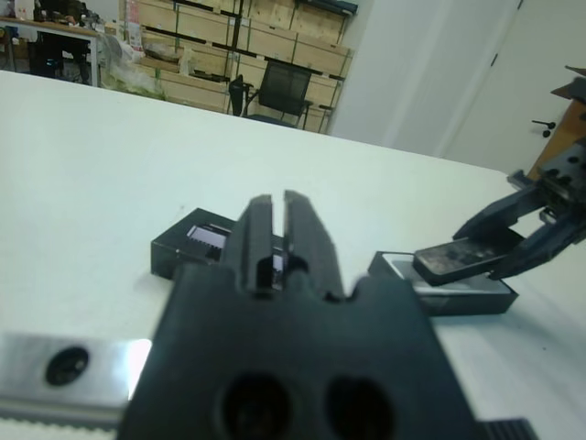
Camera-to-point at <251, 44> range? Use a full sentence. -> Measured from the camera, the point at <251, 44> is 2.4 m away.
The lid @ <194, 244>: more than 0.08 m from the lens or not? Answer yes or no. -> Yes.
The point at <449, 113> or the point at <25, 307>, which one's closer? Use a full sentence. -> In this photo, of the point at <25, 307> and the point at <449, 113>, the one closer to the camera is the point at <25, 307>.
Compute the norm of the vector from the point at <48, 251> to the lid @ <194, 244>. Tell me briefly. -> Straight-line distance, the point at <48, 251> to the lid @ <194, 244>: 0.1 m.
